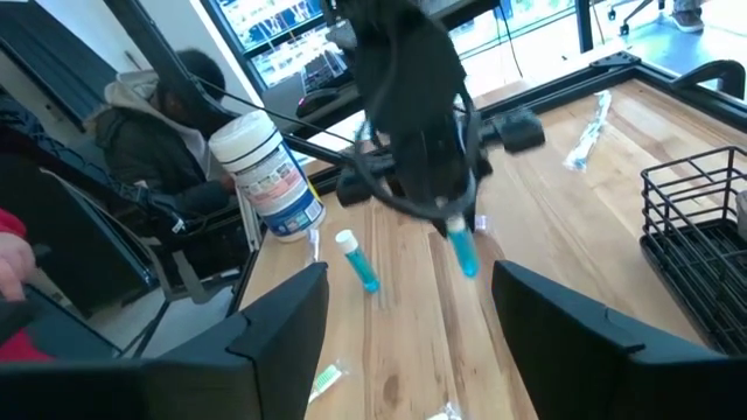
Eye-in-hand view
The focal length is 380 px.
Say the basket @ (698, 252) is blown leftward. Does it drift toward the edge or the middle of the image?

the middle

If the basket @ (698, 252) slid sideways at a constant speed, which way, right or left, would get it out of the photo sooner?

right

